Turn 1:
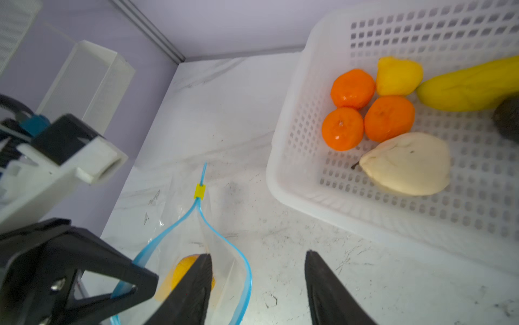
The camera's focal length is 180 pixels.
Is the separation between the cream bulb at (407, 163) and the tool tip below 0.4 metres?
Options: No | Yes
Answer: Yes
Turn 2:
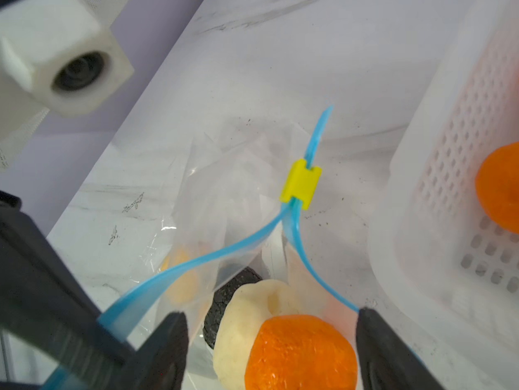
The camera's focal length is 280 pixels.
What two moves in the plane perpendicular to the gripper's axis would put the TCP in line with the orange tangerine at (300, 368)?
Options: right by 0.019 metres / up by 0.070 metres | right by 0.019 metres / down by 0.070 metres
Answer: right by 0.019 metres / down by 0.070 metres
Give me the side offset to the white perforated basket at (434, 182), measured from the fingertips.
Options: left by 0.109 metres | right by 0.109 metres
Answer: right by 0.109 metres
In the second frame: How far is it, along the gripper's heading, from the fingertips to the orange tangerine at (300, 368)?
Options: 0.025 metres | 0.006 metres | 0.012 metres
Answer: 0.025 metres
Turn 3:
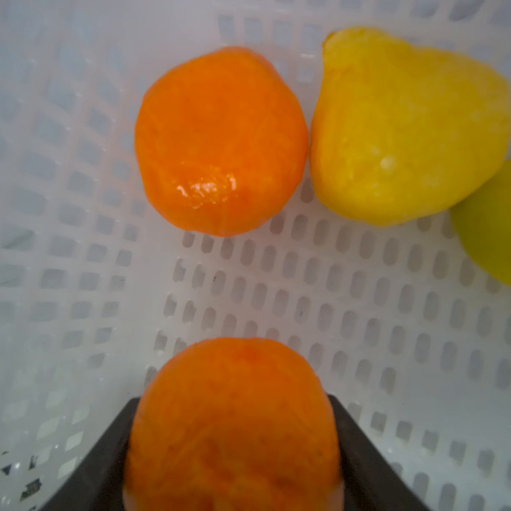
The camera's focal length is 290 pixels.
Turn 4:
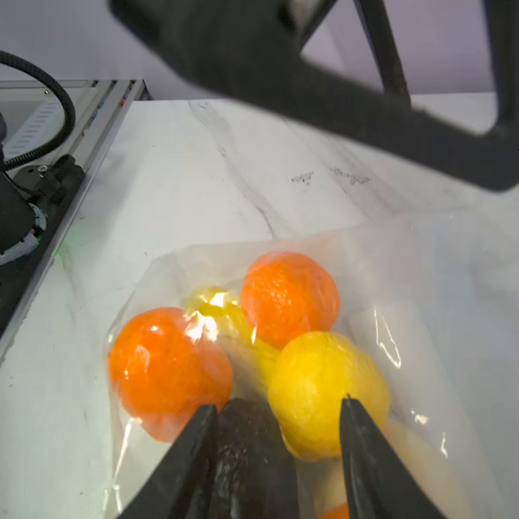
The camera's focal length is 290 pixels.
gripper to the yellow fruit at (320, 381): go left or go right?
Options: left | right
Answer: right
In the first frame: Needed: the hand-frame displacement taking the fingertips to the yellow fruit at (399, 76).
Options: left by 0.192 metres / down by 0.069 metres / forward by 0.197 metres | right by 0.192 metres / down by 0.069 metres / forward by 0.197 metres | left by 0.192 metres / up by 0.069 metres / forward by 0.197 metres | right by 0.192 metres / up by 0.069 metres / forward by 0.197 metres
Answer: right by 0.192 metres / up by 0.069 metres / forward by 0.197 metres
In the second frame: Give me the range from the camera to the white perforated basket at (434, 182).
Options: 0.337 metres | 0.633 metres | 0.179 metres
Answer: 0.179 metres
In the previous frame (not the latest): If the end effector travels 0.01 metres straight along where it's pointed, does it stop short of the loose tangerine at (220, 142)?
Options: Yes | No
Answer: Yes
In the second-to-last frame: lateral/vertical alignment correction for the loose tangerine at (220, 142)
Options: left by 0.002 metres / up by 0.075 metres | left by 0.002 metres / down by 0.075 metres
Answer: left by 0.002 metres / up by 0.075 metres
